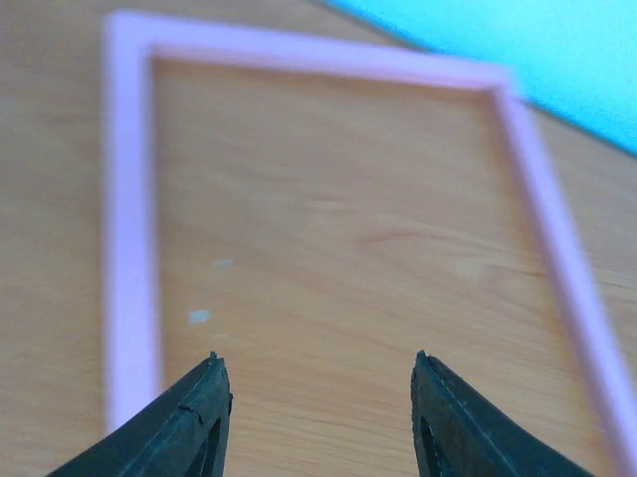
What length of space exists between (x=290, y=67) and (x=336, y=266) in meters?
0.168

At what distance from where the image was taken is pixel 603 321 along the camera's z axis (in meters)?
0.325

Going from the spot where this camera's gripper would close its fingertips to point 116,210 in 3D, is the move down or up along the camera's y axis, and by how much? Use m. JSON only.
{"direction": "up", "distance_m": 0.052}

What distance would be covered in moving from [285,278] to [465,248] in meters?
0.150

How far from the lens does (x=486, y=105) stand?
379mm

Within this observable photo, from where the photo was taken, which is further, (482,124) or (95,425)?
(482,124)

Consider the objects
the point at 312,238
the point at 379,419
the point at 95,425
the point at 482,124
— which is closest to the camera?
the point at 95,425

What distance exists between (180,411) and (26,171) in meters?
0.220

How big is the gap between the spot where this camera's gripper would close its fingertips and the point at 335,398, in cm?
15.0

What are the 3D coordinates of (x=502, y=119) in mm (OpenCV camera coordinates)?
(183, -118, 378)

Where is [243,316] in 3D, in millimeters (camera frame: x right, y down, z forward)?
(-43, 46, 232)

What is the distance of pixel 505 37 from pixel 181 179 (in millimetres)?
330

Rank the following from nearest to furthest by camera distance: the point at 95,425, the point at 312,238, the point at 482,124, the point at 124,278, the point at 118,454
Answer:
the point at 118,454 < the point at 95,425 < the point at 124,278 < the point at 312,238 < the point at 482,124

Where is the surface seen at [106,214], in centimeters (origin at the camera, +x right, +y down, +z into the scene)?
(-12.2, -1.5, 22.6)

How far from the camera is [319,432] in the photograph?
0.731 feet

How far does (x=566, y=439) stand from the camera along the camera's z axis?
27.5 cm

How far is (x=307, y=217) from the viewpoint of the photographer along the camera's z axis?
26.9cm

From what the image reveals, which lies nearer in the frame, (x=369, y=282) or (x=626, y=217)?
(x=369, y=282)

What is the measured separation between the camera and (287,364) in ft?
0.754

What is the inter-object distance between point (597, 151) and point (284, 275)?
384 mm

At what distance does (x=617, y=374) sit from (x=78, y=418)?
377 millimetres

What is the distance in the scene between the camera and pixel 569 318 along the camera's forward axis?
0.316m

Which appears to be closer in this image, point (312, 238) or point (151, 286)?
point (151, 286)

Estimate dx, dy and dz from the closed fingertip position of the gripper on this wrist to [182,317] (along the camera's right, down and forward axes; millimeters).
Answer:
(-76, 9, 125)

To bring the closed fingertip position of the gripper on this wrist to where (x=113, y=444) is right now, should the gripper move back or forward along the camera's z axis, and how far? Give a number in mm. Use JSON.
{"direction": "back", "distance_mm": 39}

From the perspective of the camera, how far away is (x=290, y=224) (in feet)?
0.863

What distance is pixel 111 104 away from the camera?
0.245 meters
